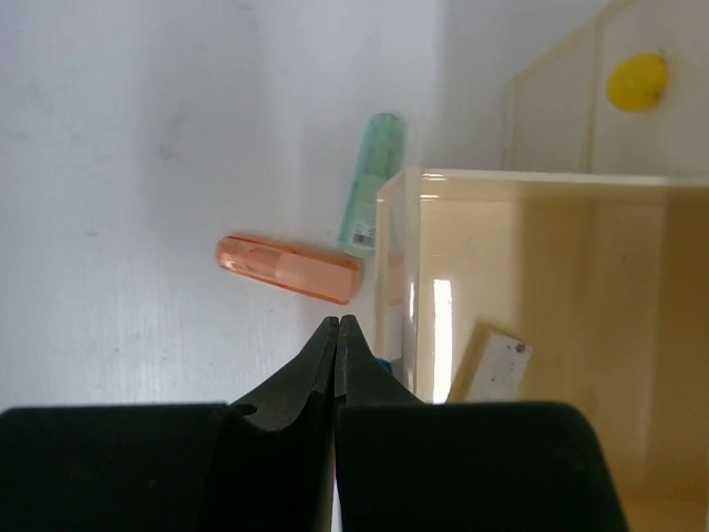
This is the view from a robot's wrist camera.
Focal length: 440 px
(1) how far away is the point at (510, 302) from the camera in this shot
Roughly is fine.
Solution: 18 cm
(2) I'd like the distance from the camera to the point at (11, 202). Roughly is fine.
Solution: 25 cm
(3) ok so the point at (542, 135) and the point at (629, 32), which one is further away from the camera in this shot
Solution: The point at (542, 135)
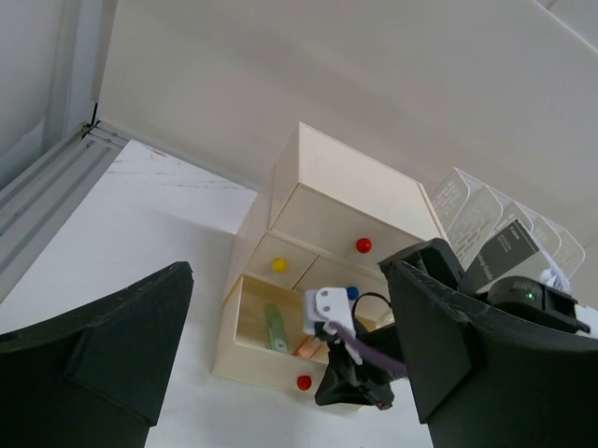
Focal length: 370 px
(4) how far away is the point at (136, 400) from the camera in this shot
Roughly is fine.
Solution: 10 cm
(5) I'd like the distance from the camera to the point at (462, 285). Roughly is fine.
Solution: 35 cm
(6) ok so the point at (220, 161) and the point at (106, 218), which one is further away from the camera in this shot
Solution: The point at (220, 161)
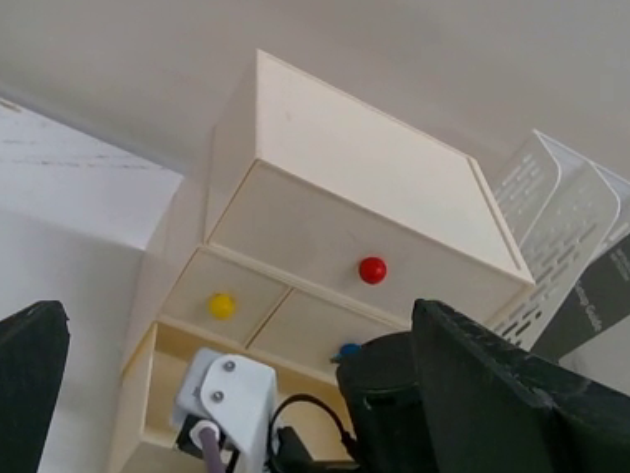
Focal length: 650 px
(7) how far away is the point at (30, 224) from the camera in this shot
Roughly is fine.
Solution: 58 cm
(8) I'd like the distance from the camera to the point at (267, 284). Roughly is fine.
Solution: 46 cm
